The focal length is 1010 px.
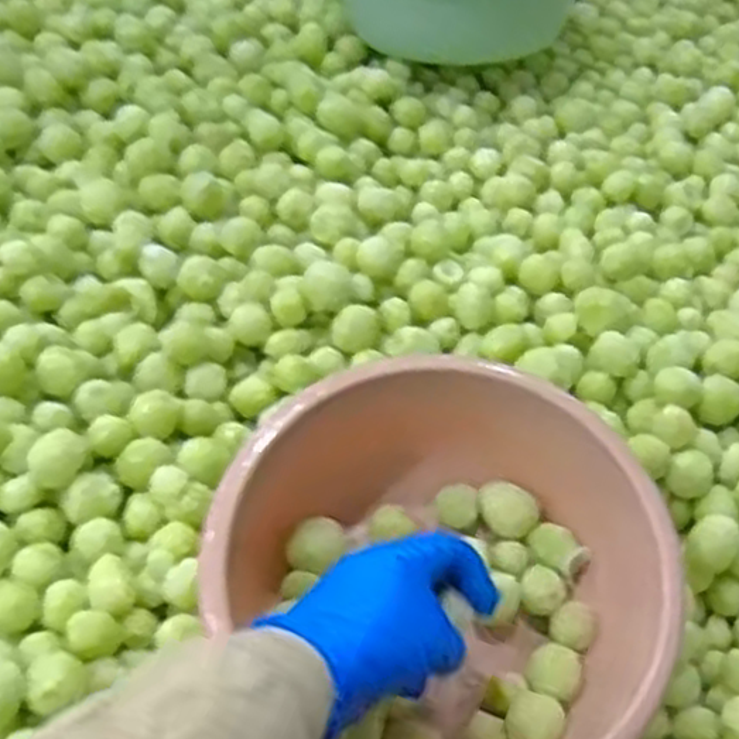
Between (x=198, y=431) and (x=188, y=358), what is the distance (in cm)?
5.4

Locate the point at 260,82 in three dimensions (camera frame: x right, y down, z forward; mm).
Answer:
(-90, -241, 878)

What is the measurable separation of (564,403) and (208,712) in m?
0.28

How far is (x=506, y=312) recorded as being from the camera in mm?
697

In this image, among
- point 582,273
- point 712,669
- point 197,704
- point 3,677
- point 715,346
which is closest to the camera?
point 197,704

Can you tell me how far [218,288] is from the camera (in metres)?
0.70

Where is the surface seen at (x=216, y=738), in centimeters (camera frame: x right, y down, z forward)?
(-5.3, 12.8, 34.9)

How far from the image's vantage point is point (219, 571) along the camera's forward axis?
494 mm

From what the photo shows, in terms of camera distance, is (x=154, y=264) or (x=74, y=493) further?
(x=154, y=264)

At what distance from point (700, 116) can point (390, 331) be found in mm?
408

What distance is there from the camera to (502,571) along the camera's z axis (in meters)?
0.57

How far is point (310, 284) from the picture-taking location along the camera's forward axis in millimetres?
698

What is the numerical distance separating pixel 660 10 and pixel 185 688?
0.89 metres

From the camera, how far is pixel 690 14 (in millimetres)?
1010

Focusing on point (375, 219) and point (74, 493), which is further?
point (375, 219)

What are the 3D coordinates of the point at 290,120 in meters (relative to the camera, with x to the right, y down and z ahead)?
(-0.062, -0.198, 0.827)

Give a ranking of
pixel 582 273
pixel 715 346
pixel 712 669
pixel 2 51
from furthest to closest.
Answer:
pixel 2 51, pixel 582 273, pixel 715 346, pixel 712 669

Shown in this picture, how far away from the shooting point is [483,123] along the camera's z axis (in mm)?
869

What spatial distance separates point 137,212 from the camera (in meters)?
0.76

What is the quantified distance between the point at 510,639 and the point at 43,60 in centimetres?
59.4

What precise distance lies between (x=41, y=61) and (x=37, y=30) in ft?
0.22

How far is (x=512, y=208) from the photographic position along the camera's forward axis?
0.81m
